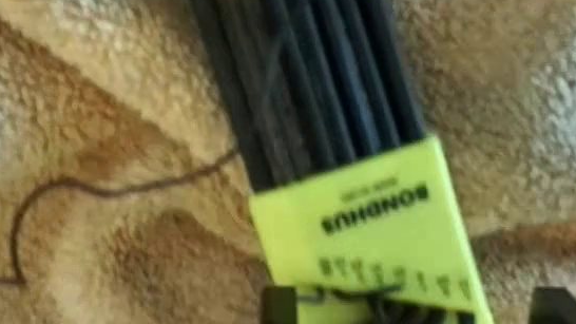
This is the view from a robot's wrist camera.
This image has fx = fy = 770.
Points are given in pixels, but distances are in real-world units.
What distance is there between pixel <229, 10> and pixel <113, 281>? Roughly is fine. 7 centimetres.
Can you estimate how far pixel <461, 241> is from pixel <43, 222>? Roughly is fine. 10 centimetres.
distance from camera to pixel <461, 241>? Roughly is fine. 17 centimetres.
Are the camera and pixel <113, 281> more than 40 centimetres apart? No.
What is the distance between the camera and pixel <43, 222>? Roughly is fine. 19 centimetres.
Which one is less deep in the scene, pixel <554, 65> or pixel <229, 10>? Pixel <229, 10>.
